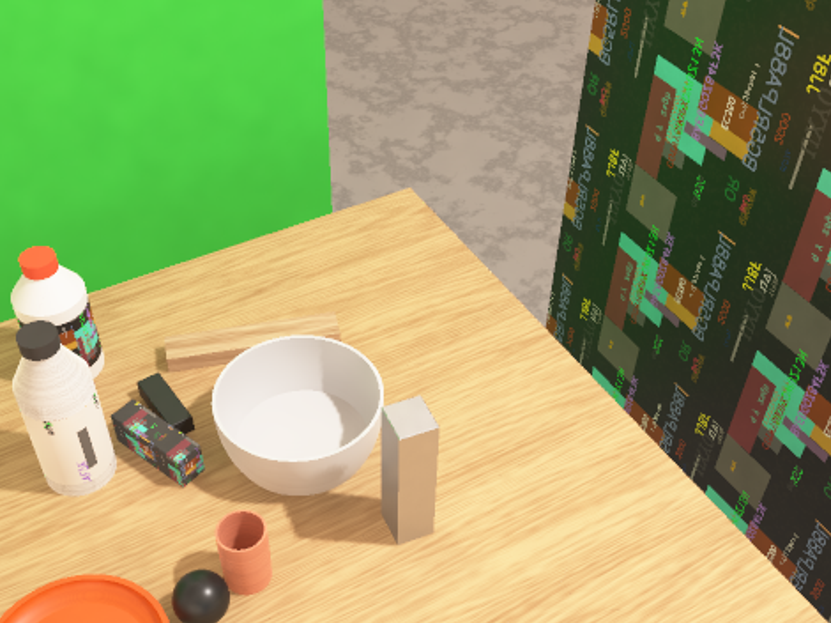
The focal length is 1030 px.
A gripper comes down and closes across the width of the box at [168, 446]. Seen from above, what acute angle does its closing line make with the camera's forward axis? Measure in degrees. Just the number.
38
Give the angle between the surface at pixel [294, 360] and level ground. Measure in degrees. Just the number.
82
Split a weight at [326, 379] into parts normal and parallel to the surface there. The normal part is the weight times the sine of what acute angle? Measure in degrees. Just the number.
18
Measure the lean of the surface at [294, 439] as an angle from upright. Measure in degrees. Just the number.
90
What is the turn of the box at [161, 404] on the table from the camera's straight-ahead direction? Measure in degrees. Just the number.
37
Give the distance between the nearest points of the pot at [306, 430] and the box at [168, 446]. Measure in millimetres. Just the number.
17
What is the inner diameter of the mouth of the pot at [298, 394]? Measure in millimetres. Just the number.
136
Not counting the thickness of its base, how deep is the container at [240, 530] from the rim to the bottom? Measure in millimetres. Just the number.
55
